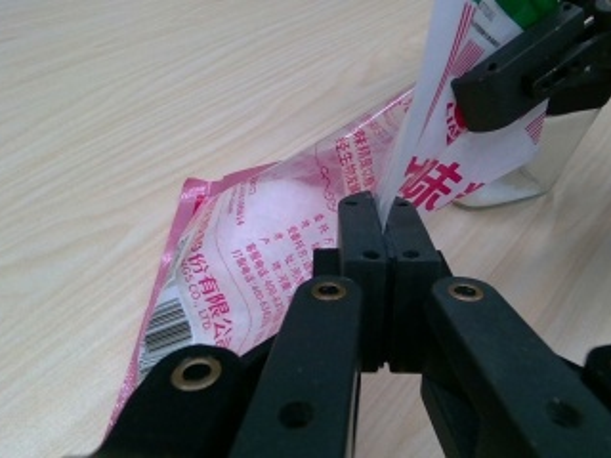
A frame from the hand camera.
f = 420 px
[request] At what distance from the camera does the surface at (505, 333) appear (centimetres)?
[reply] 6.1
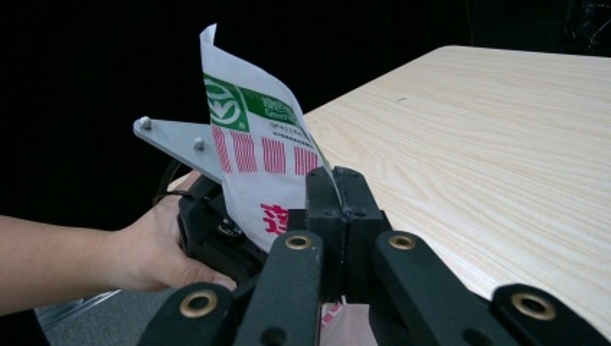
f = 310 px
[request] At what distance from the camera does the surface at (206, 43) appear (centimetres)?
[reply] 9.6
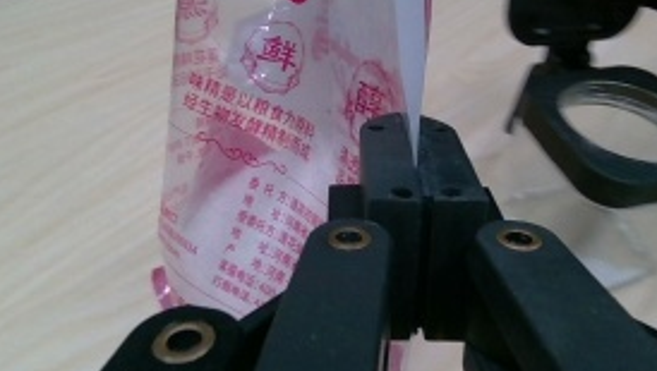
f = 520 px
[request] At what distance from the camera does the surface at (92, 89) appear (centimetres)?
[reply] 36.1
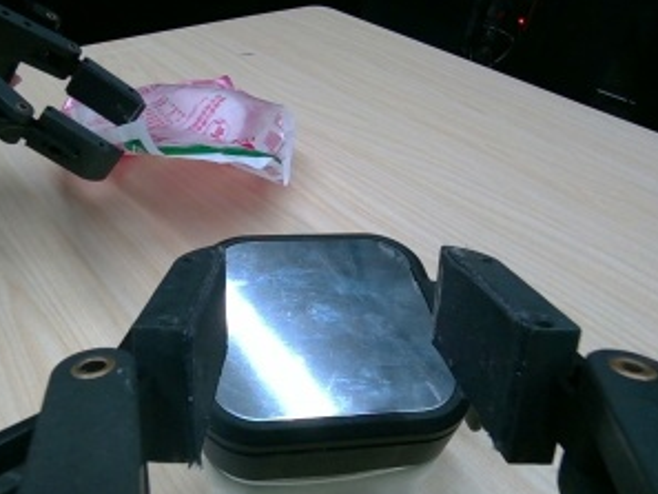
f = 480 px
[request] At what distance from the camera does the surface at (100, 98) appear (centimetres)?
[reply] 26.2
